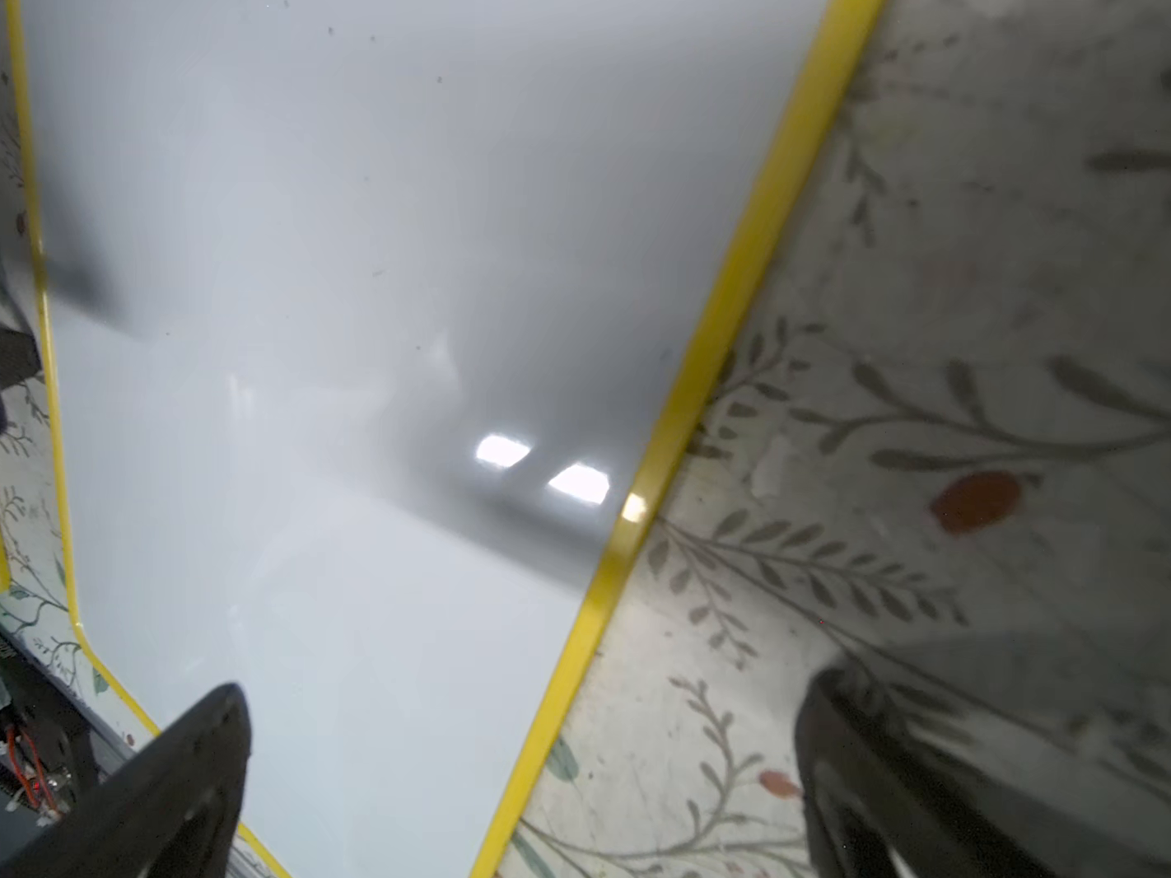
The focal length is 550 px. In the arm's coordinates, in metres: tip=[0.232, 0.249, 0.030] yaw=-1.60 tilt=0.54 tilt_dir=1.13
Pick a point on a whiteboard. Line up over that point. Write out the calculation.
Whiteboard: at (361, 219)
Going straight down, the gripper lands at: (588, 637)
Error right in the image ≈ -0.053 m
Error up in the image ≈ 0.077 m
Image right, in the arm's axes = (cos(yaw), sin(yaw)) = (cos(-1.60), sin(-1.60)) = (-0.029, -1.000)
Image up, in the arm's axes = (-sin(yaw), cos(yaw)) = (1.000, -0.029)
Move = error right * image right + error up * image up = -0.053 * (-0.029, -1.000) + 0.077 * (1.000, -0.029) = (0.079, 0.051) m
New position = tip + move = (0.232, 0.249) + (0.079, 0.051) = (0.311, 0.300) m
Distance to move = sqrt(0.079^2 + 0.051^2) = 0.094 m
Lined up already (within 0.02 m)? 0.094 >= 0.02, so no
